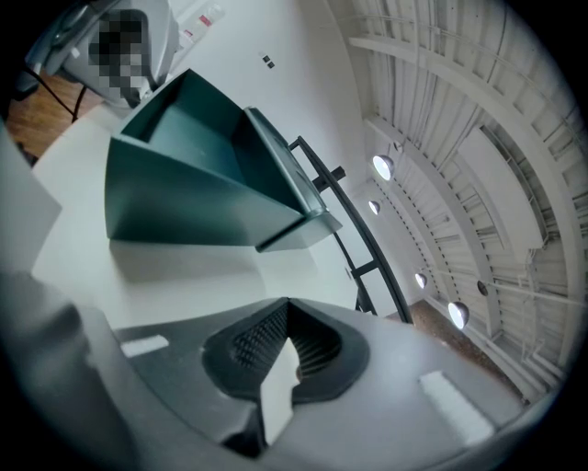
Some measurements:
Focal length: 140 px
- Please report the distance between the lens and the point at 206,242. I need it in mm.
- 101 mm
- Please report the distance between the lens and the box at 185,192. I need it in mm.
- 51 mm
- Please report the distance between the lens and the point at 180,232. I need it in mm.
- 75 mm
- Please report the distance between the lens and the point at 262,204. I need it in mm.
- 83 mm
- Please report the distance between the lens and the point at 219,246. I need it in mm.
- 125 mm
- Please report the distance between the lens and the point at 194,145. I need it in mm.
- 154 mm
